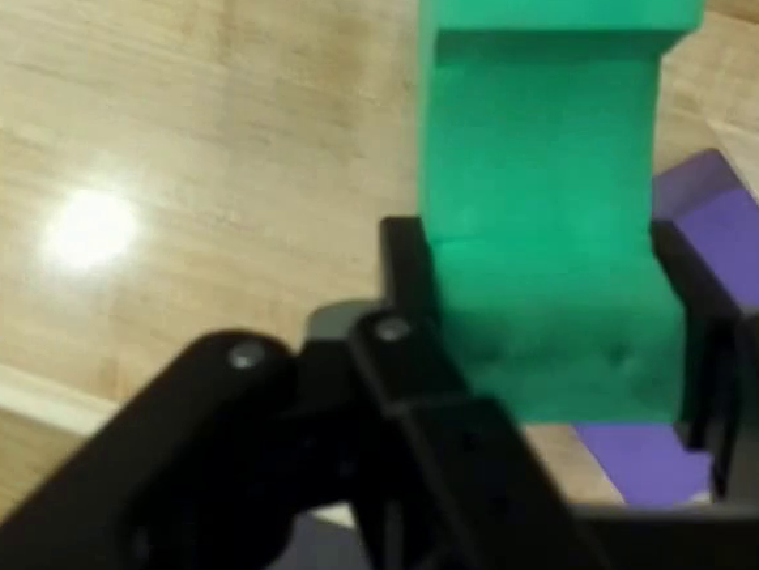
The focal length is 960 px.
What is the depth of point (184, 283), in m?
0.326
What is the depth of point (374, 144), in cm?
30.2
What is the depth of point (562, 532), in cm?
8.2
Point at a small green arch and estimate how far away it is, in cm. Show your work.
Position in the image: (550, 154)
Edge pixels: (418, 154), (652, 156)
Size in the image = sqrt((652 - 418)**2 + (156 - 154)**2) = 234 px
Actual size ~ 3.7 cm
Depth = focal length * actual size / size in the image = 960 * 3.7 / 234 = 15.2 cm
